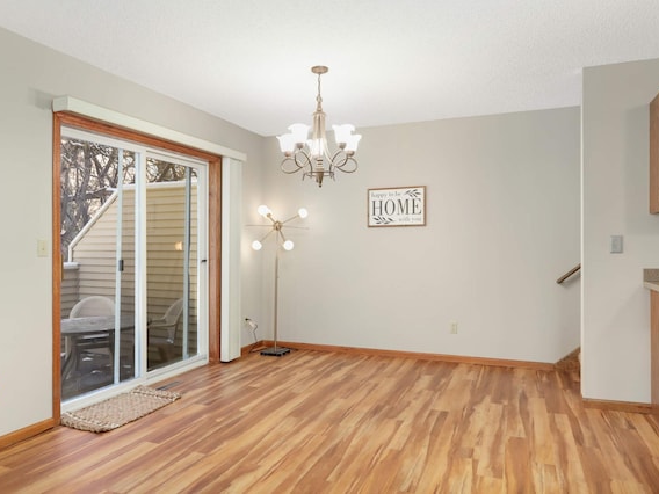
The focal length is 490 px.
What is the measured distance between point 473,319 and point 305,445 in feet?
8.38

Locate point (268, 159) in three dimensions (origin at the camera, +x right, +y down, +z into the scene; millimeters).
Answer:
(-707, -1015, 5631)

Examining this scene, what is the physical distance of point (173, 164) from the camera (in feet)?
14.5

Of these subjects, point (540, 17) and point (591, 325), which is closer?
point (540, 17)

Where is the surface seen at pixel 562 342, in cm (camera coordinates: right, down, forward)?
(212, 87, 448)

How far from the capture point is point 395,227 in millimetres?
5092

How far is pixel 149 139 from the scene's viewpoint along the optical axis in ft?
12.9

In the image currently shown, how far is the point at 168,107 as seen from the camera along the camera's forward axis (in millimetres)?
4098

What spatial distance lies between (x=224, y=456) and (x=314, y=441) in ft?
1.76

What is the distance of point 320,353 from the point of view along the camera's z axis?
5.28 metres

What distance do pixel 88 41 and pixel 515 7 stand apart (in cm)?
251

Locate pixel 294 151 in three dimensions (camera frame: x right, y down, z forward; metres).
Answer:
(-0.24, -0.66, 3.34)

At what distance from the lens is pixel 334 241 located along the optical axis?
211 inches

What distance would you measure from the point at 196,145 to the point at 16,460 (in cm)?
275

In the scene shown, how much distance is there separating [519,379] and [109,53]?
13.3 ft

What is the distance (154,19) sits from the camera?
2.71m

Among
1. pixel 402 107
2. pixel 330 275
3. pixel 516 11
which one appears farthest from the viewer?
pixel 330 275

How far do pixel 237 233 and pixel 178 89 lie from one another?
160cm

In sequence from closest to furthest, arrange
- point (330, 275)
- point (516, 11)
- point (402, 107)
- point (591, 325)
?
1. point (516, 11)
2. point (591, 325)
3. point (402, 107)
4. point (330, 275)

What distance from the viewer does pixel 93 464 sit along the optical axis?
255cm

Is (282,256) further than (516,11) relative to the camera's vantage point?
Yes

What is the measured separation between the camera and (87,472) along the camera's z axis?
2.46m

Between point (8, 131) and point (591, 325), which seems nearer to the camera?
point (8, 131)
